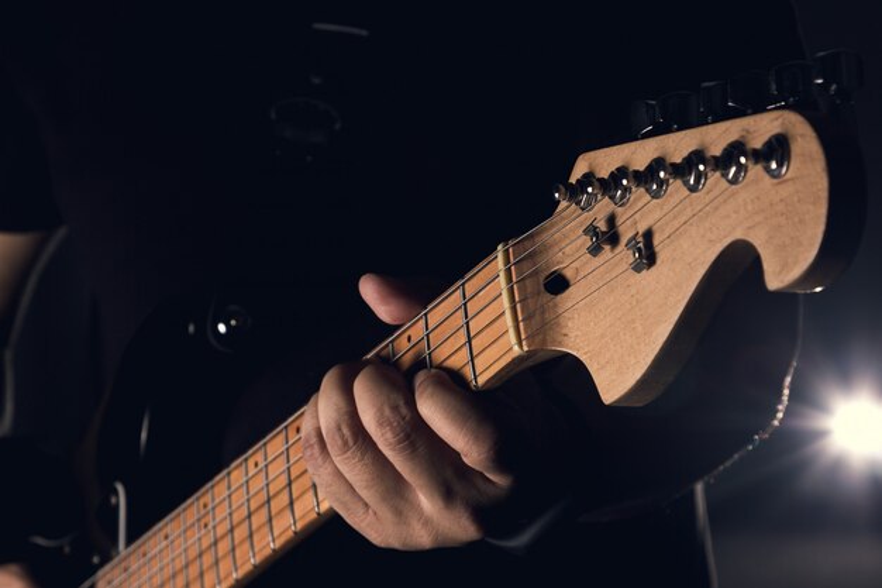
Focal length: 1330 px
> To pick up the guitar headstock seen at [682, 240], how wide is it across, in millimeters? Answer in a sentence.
I'd estimate 72 millimeters.
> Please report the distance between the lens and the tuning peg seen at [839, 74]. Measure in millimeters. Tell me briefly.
Looks like 474 millimeters.
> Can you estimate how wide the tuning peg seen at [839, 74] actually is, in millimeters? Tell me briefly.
19 millimeters or so.
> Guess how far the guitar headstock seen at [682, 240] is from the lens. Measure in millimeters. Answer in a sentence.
It's about 522 millimeters away.
